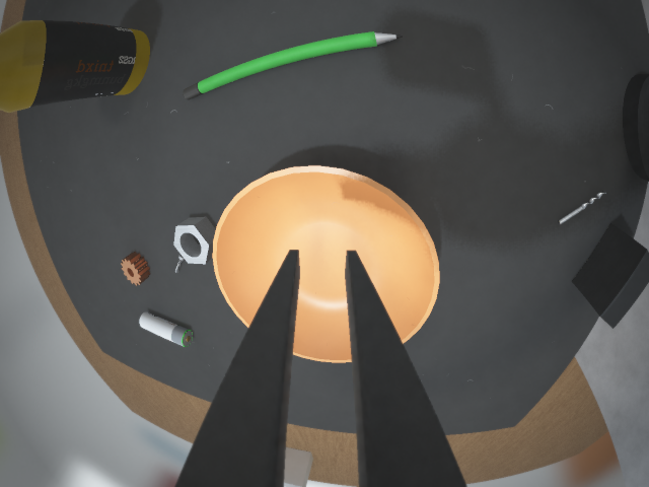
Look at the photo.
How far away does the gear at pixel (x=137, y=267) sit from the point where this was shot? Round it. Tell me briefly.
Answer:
Looking through the camera, the gear at pixel (x=137, y=267) is about 21 cm away.
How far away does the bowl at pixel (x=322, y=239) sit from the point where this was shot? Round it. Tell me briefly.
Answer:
Looking through the camera, the bowl at pixel (x=322, y=239) is about 17 cm away.
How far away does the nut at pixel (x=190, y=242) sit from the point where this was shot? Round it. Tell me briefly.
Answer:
Looking through the camera, the nut at pixel (x=190, y=242) is about 19 cm away.
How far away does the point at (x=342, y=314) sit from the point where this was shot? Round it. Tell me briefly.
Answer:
Looking through the camera, the point at (x=342, y=314) is about 19 cm away.
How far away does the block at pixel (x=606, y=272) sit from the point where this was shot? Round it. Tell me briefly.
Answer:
Looking through the camera, the block at pixel (x=606, y=272) is about 11 cm away.
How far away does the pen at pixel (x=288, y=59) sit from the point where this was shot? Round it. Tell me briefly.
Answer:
Looking through the camera, the pen at pixel (x=288, y=59) is about 12 cm away.
